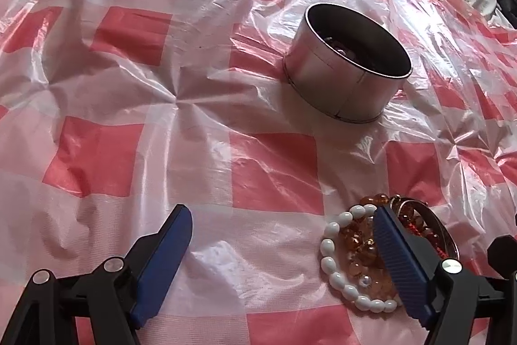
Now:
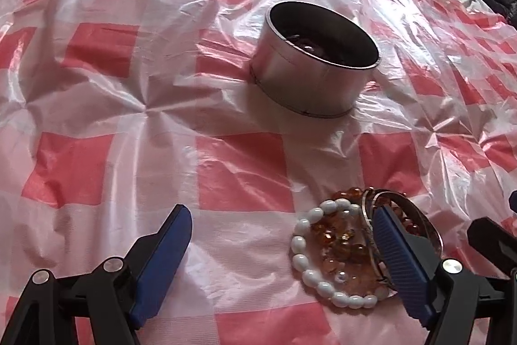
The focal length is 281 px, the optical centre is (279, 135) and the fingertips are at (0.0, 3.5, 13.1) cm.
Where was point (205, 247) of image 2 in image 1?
[237, 245]
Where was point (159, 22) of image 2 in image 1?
[191, 12]
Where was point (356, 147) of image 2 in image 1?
[384, 154]
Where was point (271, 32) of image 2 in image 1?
[309, 32]
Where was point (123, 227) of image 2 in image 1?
[154, 222]
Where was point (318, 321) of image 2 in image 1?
[342, 323]
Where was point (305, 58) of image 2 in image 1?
[343, 62]
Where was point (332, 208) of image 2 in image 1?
[360, 213]
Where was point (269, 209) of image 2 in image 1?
[300, 211]
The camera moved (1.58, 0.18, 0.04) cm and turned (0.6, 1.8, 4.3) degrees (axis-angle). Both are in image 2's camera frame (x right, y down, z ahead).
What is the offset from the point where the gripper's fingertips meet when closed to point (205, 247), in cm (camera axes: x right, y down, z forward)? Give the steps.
Same point in image 1: (237, 245)
Lens distortion: too large to triangulate
Estimated depth ≈ 12.4 cm
Right of the camera ≈ -3.6 cm
Down from the camera ≈ 5.4 cm
From the fingertips = (right, down, depth) - fingertips = (-3.6, 5.4, 12.4) - (0.0, 3.5, 13.1) = (-3.6, 1.9, -0.7) cm
Is that point where the fingertips would close? maybe
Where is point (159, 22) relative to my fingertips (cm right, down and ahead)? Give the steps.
Same point in image 1: (191, 12)
Lens distortion: too large to triangulate
Estimated depth ≈ 21.4 cm
Right of the camera ≈ -10.5 cm
Down from the camera ≈ -9.8 cm
From the fingertips = (right, down, depth) - fingertips = (-10.5, -9.8, 21.4) - (0.0, 3.5, 13.1) = (-10.5, -13.3, 8.3) cm
Is that point where the fingertips would close? no
